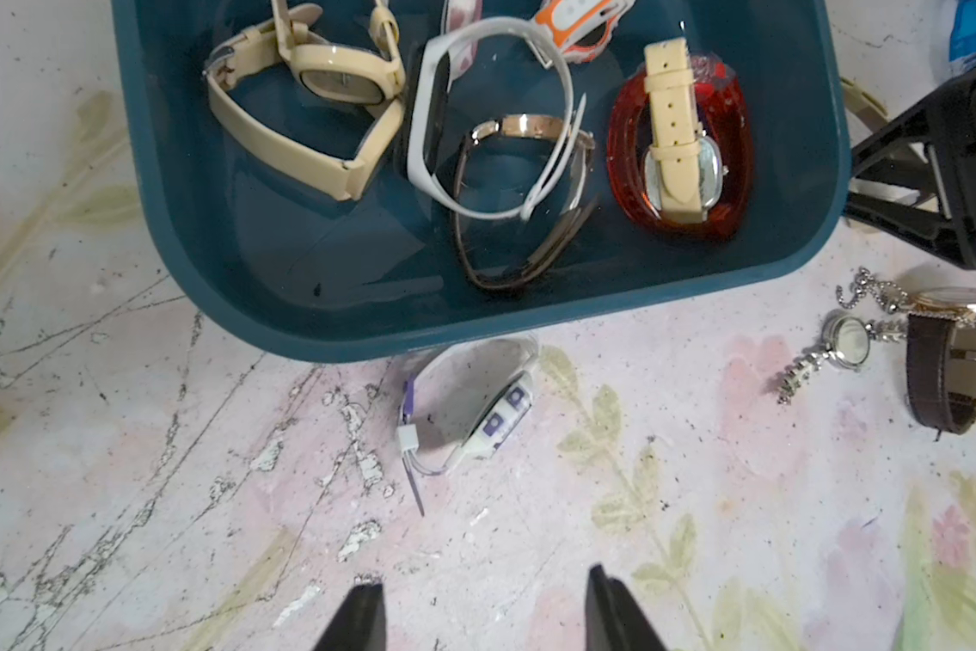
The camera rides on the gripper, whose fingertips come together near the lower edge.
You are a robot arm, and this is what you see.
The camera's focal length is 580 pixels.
What's the forward offset of the brown-strap watch at x=948, y=360 from the fingertips along the tool axis? Use a full sentence.
Projected onto the approach axis, the distance from the fingertips to the brown-strap watch at x=948, y=360 comes to 18.0 cm.
How far in front of the tool tip does the chained pocket watch at x=844, y=343 sit along the gripper's axis, ignoring sideways offset? Use a full sentence.
For the fingertips to be even with the chained pocket watch at x=844, y=343, the arm must advance 18.7 cm.
How far left/right must the TCP travel to sit in line with the brown-strap watch at x=948, y=360? Use a full sentence.
The arm's lateral step to align the jaws with the brown-strap watch at x=948, y=360 is 23.0 cm to the right.
Which side of the fingers is the chained pocket watch at x=844, y=343 on, and how far over? Use a full sentence.
The off-center distance of the chained pocket watch at x=844, y=343 from the gripper centerline is 18.2 cm to the right.
